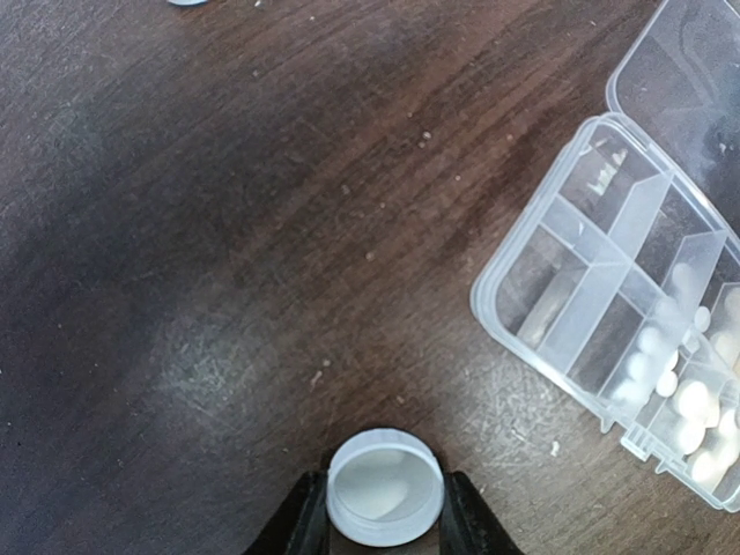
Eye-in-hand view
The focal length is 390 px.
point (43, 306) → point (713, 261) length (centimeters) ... 20
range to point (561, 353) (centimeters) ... 8
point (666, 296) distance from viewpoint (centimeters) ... 9
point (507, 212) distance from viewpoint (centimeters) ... 10
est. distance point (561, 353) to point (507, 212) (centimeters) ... 4
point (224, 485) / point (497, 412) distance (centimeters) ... 8
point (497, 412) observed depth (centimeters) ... 10
